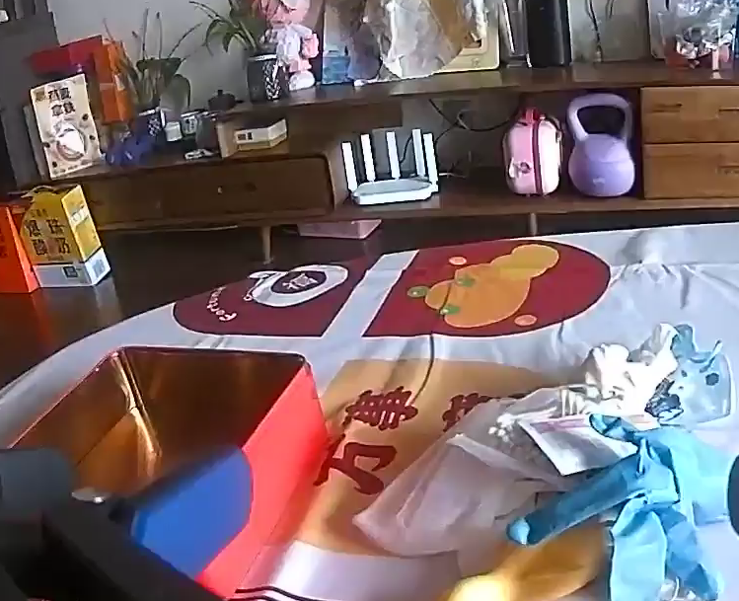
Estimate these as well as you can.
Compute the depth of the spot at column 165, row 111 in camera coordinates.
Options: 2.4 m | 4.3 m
2.4 m

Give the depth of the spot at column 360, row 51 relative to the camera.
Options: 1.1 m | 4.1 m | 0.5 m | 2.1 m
2.1 m

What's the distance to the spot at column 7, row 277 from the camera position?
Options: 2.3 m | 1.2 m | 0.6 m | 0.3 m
2.3 m

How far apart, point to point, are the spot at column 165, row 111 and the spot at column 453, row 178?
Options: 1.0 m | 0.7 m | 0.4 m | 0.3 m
1.0 m

